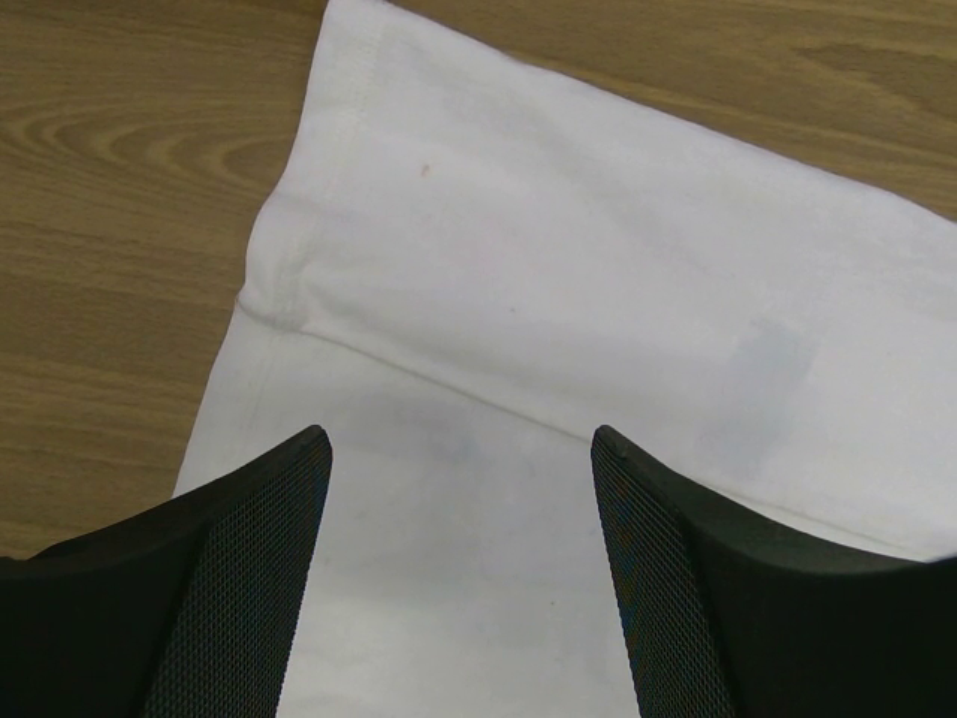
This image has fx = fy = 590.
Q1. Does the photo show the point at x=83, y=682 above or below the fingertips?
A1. In the photo, the point at x=83, y=682 is below the fingertips.

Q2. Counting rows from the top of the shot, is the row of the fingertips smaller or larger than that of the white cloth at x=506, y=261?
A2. The row number is larger for the fingertips.

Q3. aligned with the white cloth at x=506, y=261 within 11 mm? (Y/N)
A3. N

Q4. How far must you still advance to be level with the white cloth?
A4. 93 mm in the pointing direction.

